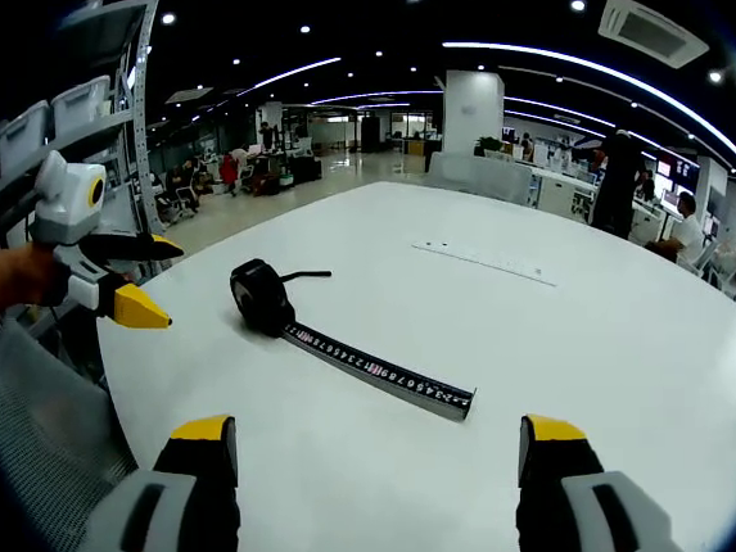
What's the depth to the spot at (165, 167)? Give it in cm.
~450.0 cm
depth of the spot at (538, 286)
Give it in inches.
~16.5 in
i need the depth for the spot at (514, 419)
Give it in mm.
~212 mm
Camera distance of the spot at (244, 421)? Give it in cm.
~22.0 cm
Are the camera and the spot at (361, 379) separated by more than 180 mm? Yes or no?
Yes
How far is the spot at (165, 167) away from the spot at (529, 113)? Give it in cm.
~842.8 cm
